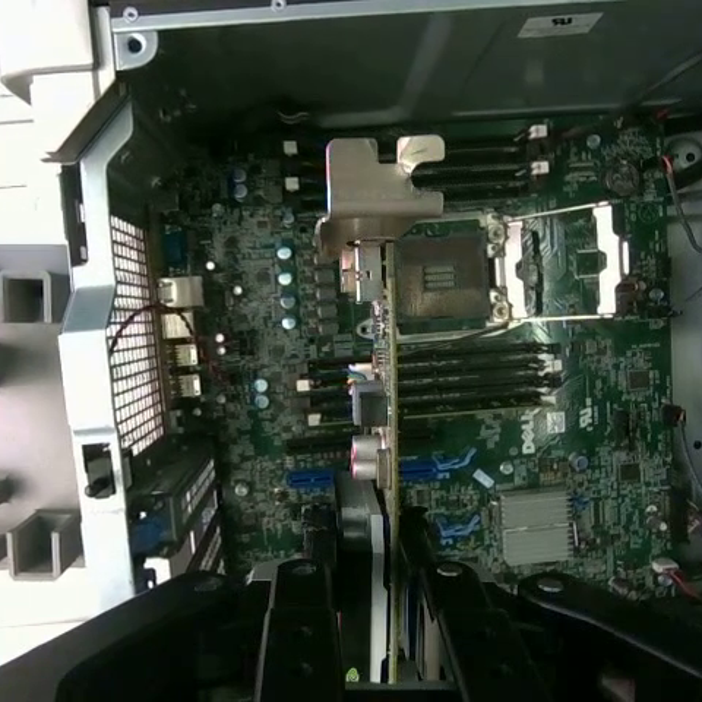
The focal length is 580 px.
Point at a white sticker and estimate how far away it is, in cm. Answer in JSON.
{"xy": [559, 25], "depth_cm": 23.4}
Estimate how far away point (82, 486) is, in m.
0.203
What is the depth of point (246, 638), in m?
0.097
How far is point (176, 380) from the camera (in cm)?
33.4
